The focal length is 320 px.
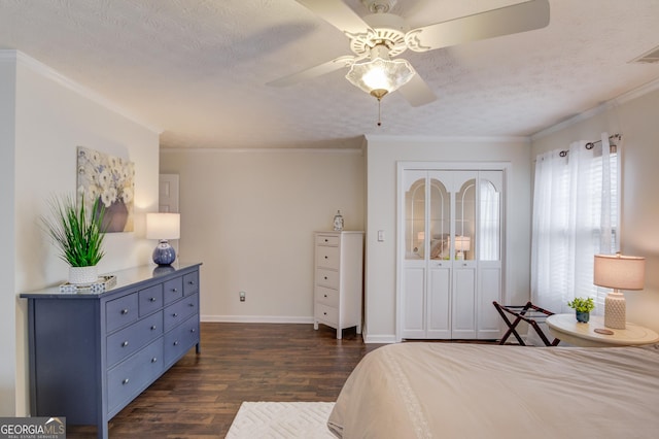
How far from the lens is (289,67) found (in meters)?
2.07

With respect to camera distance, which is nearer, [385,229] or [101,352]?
[101,352]

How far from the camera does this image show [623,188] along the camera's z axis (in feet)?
8.32

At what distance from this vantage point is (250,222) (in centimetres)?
460

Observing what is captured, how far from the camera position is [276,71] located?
7.00 feet

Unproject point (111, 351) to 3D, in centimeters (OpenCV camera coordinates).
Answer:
(-141, 86, 209)

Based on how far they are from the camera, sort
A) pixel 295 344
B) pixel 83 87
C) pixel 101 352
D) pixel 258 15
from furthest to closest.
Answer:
pixel 295 344 → pixel 83 87 → pixel 101 352 → pixel 258 15

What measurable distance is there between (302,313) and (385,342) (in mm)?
1314

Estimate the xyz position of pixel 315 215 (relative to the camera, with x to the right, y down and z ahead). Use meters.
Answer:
(-0.20, -0.05, 4.60)

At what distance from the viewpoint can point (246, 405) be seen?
2.48 metres

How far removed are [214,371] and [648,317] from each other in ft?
11.7

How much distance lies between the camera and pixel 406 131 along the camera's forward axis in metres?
3.55

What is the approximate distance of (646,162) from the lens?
93.2 inches

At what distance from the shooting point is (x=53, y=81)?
7.31 feet

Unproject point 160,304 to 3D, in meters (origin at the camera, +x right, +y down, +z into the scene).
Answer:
(-1.42, 0.71, 2.69)

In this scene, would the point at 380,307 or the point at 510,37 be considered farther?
the point at 380,307

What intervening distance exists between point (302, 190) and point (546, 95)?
2994 mm

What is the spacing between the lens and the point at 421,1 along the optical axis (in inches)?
56.6

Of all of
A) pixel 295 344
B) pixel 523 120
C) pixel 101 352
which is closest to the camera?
pixel 101 352

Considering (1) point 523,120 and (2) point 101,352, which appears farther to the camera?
(1) point 523,120

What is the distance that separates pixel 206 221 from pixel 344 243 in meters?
2.05

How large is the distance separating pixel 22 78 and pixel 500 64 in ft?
9.85

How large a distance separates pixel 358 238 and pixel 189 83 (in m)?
2.60
